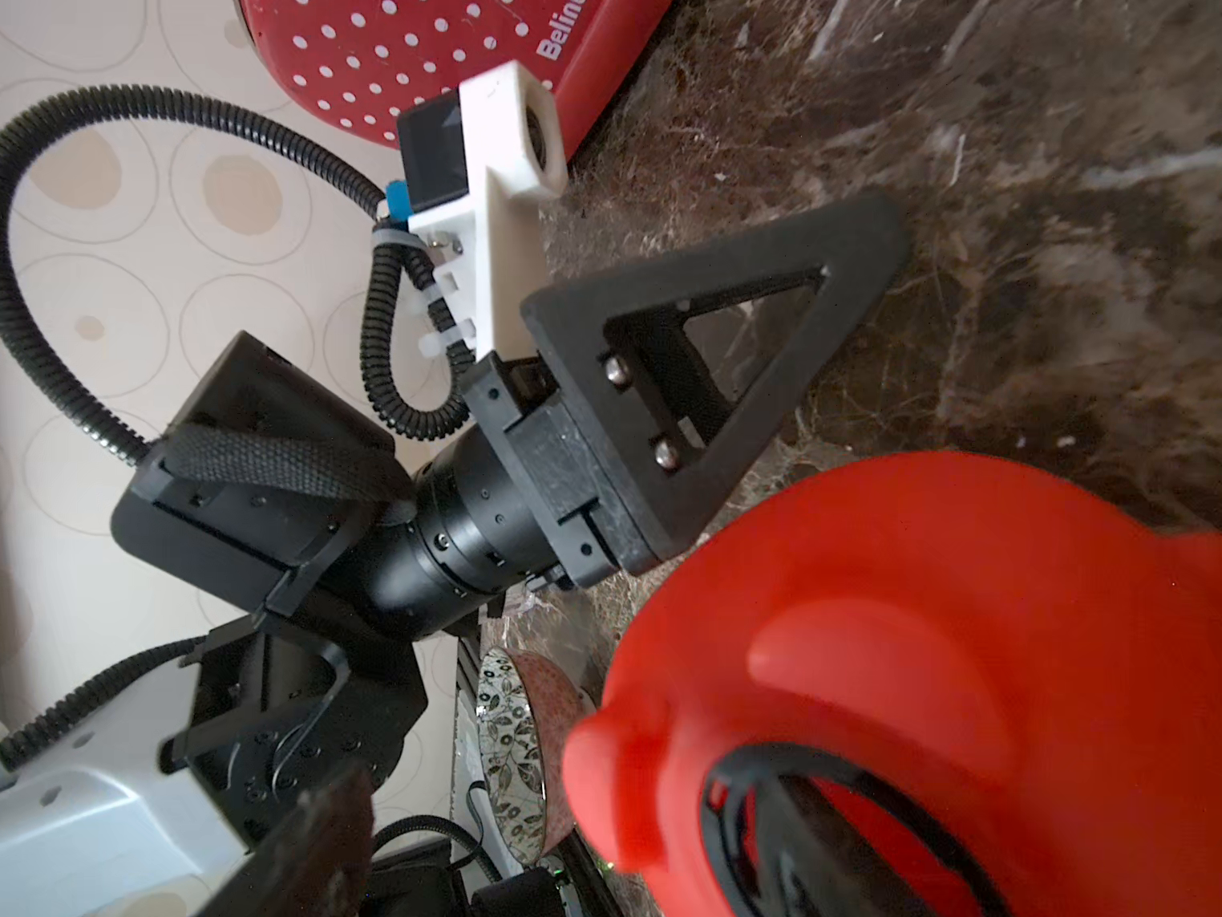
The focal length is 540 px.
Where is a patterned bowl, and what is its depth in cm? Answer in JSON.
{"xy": [535, 703], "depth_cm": 30.2}
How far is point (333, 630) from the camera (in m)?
0.196
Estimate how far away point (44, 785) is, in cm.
18.1
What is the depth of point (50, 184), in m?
0.406
